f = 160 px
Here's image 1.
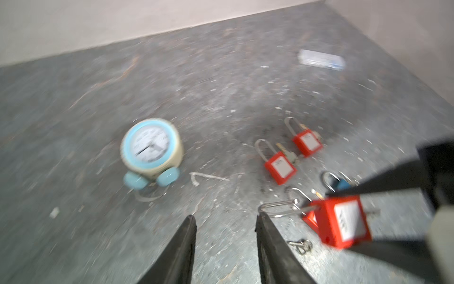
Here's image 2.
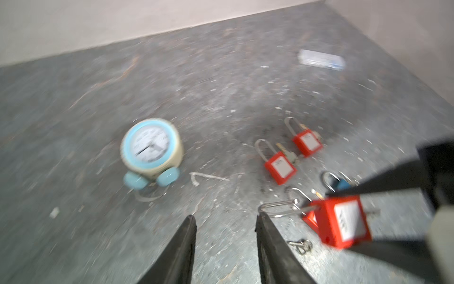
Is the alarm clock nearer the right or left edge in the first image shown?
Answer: left
